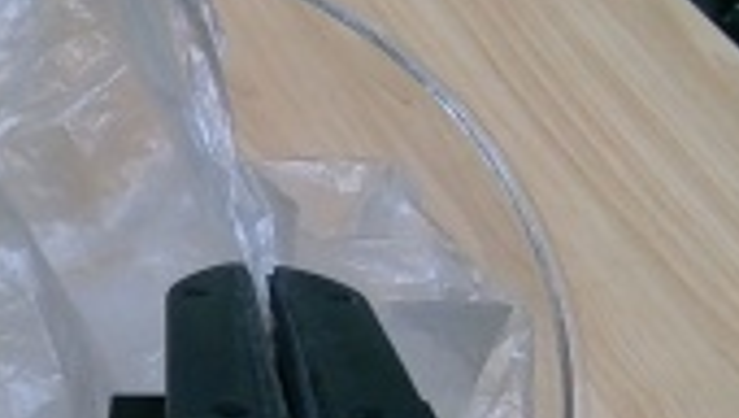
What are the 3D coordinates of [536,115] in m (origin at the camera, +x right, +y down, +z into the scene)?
(0.068, -0.039, 0.425)

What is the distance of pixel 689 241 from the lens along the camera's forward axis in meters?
0.40

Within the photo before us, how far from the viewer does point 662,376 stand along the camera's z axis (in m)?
0.35

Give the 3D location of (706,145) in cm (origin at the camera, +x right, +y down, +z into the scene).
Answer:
(13.8, -2.5, 43.9)

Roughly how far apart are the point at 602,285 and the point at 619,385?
0.04 metres

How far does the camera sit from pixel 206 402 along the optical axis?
7.9cm

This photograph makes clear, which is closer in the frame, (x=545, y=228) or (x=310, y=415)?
(x=310, y=415)

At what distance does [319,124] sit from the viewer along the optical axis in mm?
389

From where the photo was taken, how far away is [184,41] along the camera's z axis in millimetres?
164

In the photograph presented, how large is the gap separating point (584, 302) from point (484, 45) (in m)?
0.14

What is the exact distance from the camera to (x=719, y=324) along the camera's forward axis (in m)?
0.37

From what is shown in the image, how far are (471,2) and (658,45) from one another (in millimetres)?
88

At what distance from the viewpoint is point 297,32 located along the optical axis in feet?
1.39

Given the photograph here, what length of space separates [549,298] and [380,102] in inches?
4.24

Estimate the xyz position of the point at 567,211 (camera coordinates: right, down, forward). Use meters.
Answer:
(0.074, 0.002, 0.392)

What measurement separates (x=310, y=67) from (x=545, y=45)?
0.373 ft

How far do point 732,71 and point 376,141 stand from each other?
185 millimetres

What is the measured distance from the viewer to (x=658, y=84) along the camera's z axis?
1.502ft

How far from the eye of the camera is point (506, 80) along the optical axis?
1.424ft
